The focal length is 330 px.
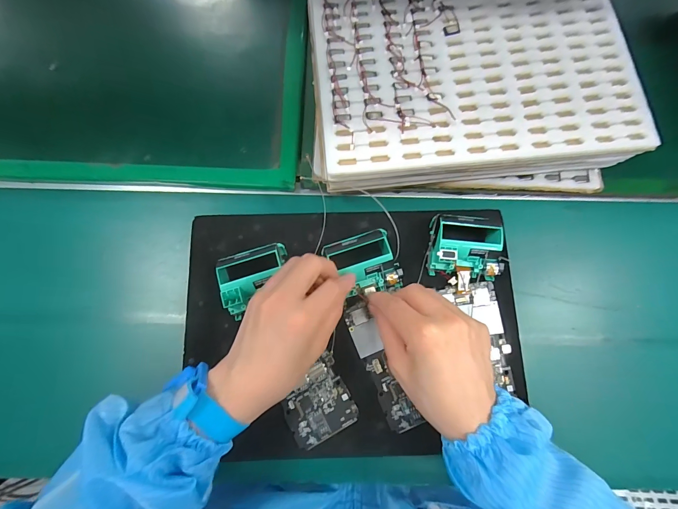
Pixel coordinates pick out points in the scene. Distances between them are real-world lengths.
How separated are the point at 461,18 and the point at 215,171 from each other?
31.0cm

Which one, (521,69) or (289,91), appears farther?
(289,91)

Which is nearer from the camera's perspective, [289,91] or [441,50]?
[441,50]

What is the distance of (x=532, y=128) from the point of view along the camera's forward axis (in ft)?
1.040

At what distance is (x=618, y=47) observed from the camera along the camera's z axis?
0.337m

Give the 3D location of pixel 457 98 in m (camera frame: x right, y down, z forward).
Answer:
(0.117, -0.154, 0.324)

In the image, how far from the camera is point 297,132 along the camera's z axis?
381 millimetres

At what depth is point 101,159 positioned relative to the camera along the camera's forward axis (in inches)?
14.09

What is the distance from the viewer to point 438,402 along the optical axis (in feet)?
0.805

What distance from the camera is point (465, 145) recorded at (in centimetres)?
31.3

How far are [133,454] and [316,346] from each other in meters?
0.140

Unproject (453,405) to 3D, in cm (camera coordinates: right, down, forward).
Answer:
(8.4, 11.1, 24.1)

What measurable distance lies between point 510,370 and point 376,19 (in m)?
0.386

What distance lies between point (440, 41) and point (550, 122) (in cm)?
13.7

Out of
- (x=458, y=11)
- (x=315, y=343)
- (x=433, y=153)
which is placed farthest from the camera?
(x=458, y=11)

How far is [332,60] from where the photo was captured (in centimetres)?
33.1

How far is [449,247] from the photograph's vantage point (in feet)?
1.061

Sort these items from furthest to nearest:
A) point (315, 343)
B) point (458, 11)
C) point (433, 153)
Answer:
point (458, 11) > point (433, 153) > point (315, 343)

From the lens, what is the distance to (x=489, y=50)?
1.099ft

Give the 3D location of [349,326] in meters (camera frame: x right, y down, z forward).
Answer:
(0.011, 0.075, 0.339)

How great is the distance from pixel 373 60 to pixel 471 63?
0.327 feet

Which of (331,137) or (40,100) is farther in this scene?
(40,100)
